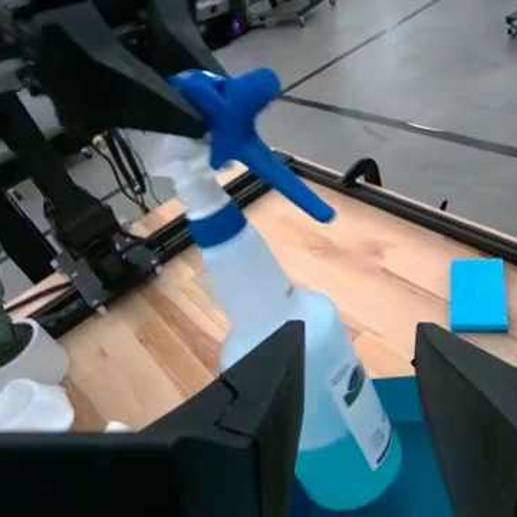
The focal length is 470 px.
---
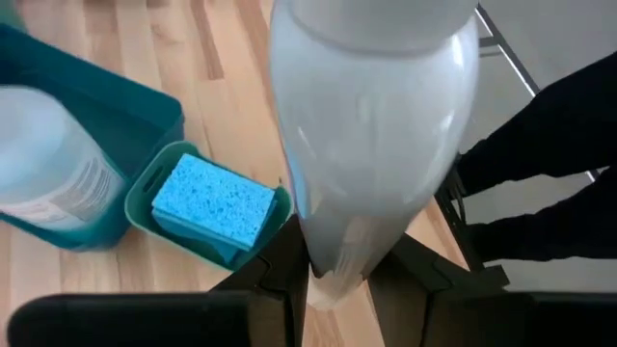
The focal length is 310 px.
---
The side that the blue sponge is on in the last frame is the left.
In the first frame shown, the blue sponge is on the right.
